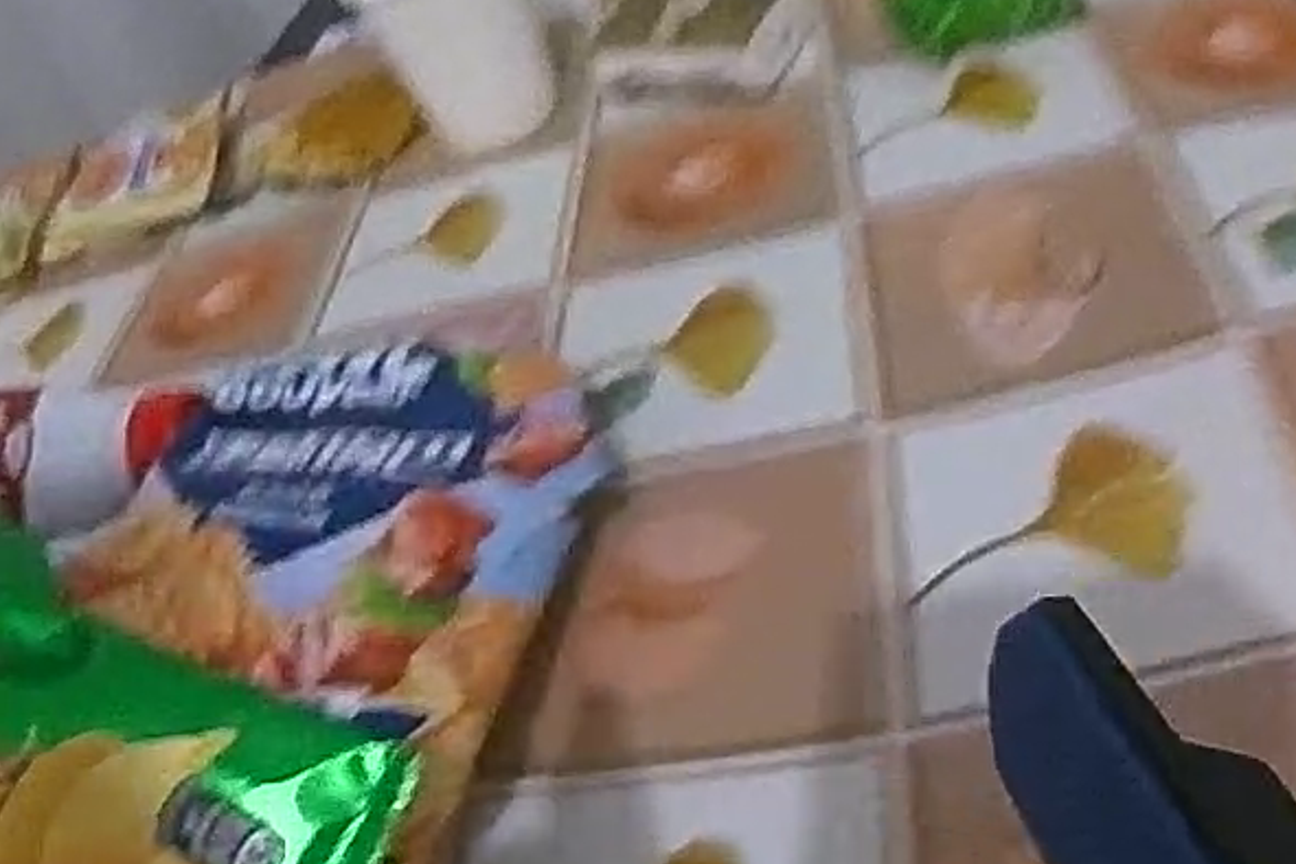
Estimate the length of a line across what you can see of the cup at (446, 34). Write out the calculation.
True size ≈ 6.4 cm
Edges: (380, 54), (535, 8)
Apparent size = √((535 - 380)² + (54 - 8)²) = 162 px
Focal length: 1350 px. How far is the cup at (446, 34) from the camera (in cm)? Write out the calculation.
Distance = focal length · true size / apparent size = 1350 · 6.4 / 162 = 53.3 cm
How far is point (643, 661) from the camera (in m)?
0.31
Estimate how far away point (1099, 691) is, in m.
0.09
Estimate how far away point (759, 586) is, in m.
0.31
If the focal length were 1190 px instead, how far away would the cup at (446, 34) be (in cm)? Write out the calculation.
Distance = focal length · true size / apparent size = 1190 · 6.4 / 162 = 47.0 cm
